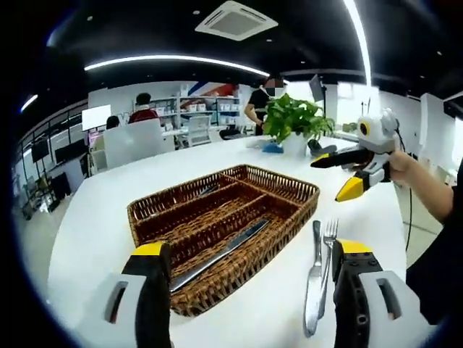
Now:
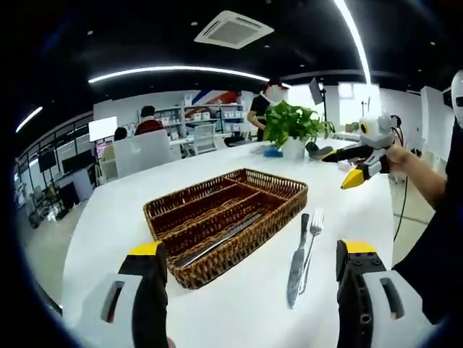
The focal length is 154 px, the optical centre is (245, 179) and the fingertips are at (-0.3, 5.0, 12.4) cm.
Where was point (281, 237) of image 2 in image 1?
[292, 249]
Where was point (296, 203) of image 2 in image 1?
[308, 209]
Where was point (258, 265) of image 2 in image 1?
[267, 285]
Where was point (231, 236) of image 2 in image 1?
[234, 249]
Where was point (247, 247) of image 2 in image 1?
[255, 264]
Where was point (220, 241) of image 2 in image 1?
[220, 256]
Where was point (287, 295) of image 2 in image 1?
[303, 320]
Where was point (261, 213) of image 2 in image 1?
[267, 219]
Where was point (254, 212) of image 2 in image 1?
[258, 217]
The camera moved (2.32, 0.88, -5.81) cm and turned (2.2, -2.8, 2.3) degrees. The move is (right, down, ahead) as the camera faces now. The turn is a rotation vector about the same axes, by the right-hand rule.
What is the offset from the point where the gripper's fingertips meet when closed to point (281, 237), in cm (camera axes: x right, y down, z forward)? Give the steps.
In image 1: (292, 249)
Lens distortion: too large to triangulate
Depth ≈ 27.3 cm
Right of the camera ≈ 6.8 cm
Down from the camera ≈ 11.1 cm
Offset = (right, down, depth) - fingertips = (6.8, 11.1, 27.3) - (-0.3, 5.0, 12.4) = (7.1, 6.1, 14.9) cm
Would closing now pinch that exact spot? no
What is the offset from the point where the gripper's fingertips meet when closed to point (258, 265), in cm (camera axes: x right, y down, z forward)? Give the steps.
In image 1: (267, 285)
Lens distortion: too large to triangulate
Depth ≈ 21.4 cm
Right of the camera ≈ 2.0 cm
Down from the camera ≈ 13.6 cm
Offset = (right, down, depth) - fingertips = (2.0, 13.6, 21.4) - (-0.3, 5.0, 12.4) = (2.3, 8.6, 9.0) cm
Would closing now pinch that exact spot? no
